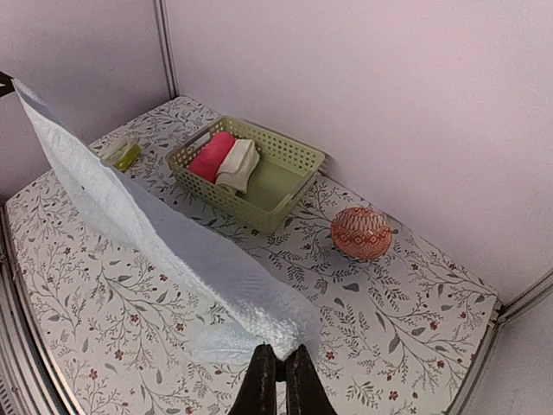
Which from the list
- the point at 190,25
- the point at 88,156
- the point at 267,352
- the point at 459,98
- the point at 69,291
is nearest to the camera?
the point at 267,352

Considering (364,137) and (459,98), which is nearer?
(459,98)

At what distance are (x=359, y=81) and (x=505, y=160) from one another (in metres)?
0.287

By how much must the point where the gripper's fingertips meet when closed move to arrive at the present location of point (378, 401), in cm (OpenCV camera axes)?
(15.6, 25.5, 28.0)

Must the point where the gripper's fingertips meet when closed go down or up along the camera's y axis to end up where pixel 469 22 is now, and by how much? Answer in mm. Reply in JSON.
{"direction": "up", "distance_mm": 305}

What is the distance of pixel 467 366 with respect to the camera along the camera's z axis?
397mm

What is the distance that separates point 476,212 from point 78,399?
0.774 metres

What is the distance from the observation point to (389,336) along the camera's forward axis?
44.5 centimetres

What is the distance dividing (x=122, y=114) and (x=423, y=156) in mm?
914

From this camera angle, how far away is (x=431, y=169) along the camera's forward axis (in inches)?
18.96

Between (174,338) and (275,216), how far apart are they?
27.7cm

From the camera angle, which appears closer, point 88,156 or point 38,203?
point 88,156

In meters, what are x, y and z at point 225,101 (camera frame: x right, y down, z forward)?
(-0.151, -0.302, 0.813)

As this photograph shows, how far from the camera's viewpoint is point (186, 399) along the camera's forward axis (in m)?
0.372

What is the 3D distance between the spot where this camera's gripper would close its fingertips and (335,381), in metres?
0.388

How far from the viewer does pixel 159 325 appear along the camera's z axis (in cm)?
45.0

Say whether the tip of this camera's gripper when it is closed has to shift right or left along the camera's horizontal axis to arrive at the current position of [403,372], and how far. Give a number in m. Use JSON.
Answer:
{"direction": "right", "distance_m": 0.205}

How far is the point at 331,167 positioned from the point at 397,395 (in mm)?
495

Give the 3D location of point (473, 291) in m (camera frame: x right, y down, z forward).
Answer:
(0.401, 0.176, 0.493)

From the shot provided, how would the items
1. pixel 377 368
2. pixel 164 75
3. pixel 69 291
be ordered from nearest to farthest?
1. pixel 377 368
2. pixel 69 291
3. pixel 164 75

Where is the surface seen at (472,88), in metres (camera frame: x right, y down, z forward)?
(0.289, -0.173, 0.348)

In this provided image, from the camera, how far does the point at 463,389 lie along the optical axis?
0.375 metres

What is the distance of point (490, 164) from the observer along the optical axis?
1.277ft

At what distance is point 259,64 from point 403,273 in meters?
0.553

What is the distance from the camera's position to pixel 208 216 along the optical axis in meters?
0.610

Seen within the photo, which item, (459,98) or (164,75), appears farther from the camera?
(164,75)

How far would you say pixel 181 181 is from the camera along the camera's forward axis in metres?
0.634
